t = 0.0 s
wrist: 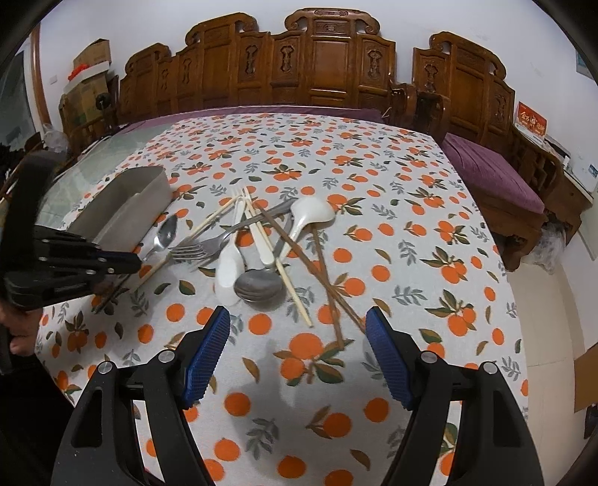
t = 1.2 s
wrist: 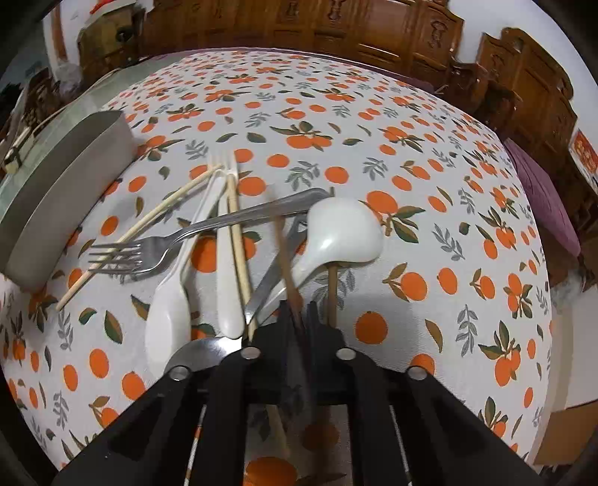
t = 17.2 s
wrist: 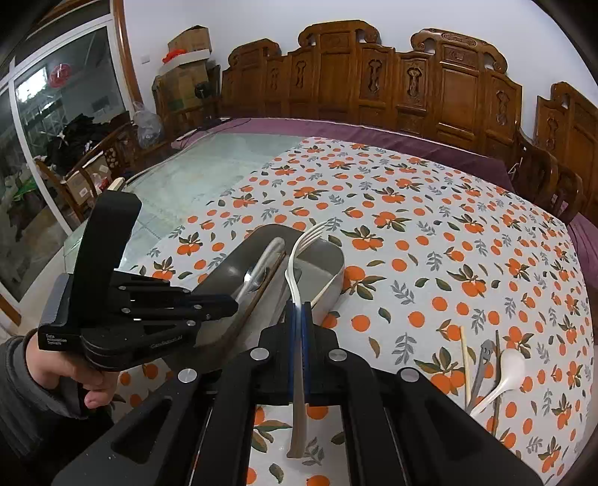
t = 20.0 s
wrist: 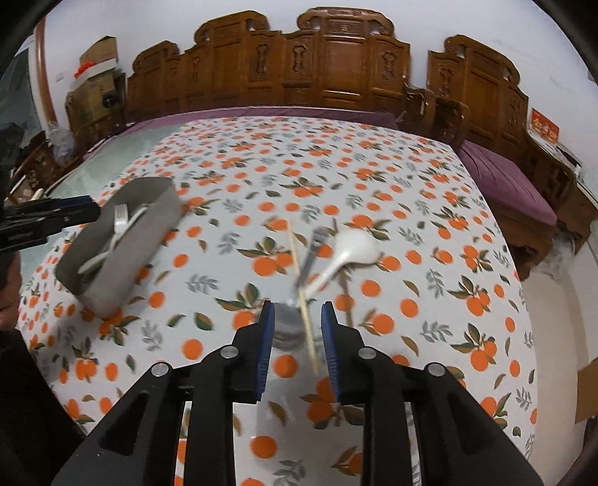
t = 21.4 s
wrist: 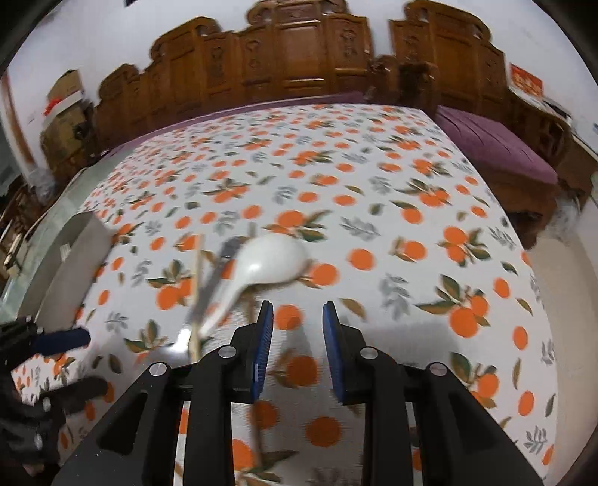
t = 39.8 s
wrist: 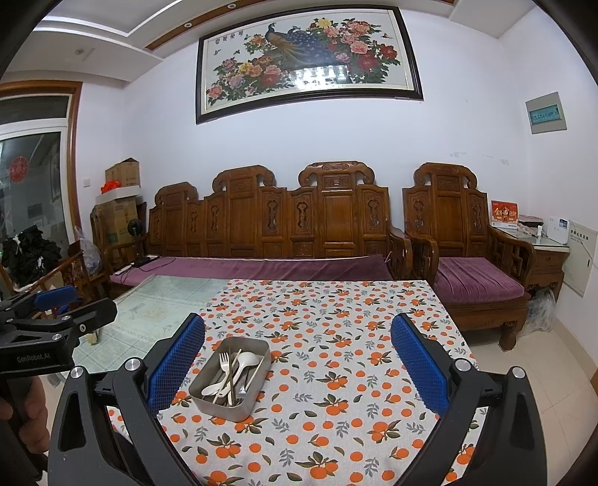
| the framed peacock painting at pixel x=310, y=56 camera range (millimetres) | 1273 |
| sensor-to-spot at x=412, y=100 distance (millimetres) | 1239 |
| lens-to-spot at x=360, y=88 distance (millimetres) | 1293 |
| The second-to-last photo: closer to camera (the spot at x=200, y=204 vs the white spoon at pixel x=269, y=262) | white spoon at pixel x=269, y=262 |
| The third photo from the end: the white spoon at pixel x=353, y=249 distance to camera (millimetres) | 238 |
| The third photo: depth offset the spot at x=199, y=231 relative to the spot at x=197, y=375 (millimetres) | 327 |
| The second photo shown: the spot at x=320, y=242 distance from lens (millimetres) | 134 |
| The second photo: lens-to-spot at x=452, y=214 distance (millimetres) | 180 |
